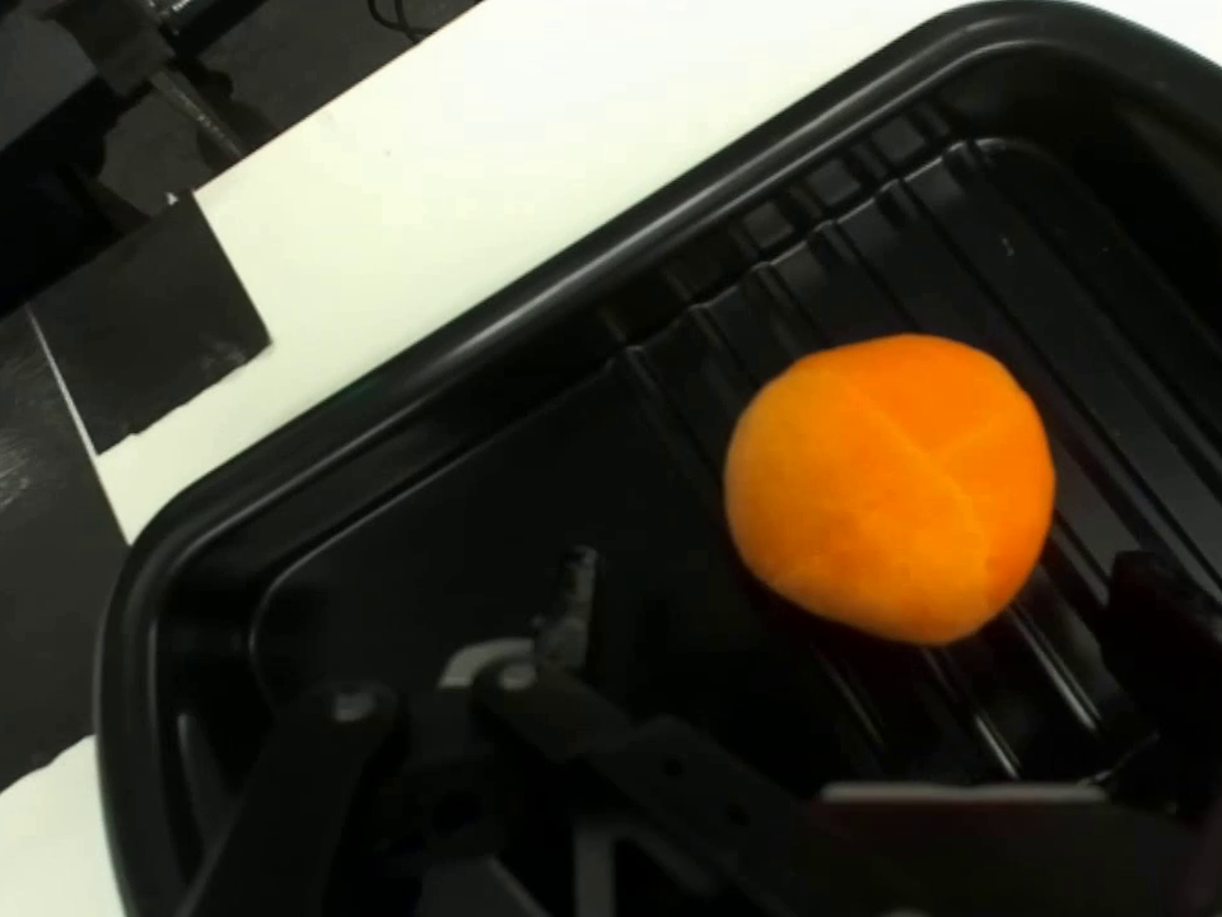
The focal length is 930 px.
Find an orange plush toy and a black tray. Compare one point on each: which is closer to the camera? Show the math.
Orange plush toy: at (899, 490), depth ≈ 14.7 cm
Black tray: at (488, 338), depth ≈ 18.2 cm
Compare the depths: 14.7 < 18.2
Closer to the camera: orange plush toy
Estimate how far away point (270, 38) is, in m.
0.270
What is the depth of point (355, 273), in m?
0.222
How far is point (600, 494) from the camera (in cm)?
19.9
